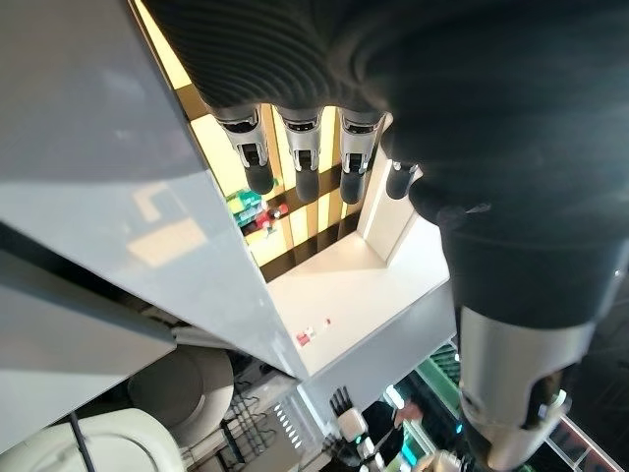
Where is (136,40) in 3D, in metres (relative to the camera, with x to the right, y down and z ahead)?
(-0.053, -0.061, 0.088)

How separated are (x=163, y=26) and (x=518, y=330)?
0.115 m

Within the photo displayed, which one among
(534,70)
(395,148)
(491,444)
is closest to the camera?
(534,70)

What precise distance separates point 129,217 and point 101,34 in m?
0.077

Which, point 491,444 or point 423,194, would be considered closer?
point 423,194

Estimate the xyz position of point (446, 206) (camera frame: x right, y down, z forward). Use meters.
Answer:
(0.029, -0.011, 0.072)

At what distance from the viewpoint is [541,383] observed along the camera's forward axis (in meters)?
0.097

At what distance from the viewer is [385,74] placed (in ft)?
0.198

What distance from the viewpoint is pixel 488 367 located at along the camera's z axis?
0.103m

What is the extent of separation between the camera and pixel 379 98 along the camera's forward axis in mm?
66

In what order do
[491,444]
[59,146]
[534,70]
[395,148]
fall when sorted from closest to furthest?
[534,70] → [395,148] → [59,146] → [491,444]

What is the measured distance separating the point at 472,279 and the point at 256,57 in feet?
0.253

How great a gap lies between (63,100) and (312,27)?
7.7cm

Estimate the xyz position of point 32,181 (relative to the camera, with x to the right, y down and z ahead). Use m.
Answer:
(-0.095, -0.024, 0.101)

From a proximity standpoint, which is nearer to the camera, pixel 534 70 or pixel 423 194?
pixel 534 70

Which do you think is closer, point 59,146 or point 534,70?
point 534,70

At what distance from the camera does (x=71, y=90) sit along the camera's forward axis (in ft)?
0.287

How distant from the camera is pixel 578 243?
0.214ft

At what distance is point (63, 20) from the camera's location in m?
0.074

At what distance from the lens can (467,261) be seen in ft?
0.265

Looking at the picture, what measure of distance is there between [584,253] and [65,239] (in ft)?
0.560

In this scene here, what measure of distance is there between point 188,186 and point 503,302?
0.451 ft

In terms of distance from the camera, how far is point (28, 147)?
9.3cm
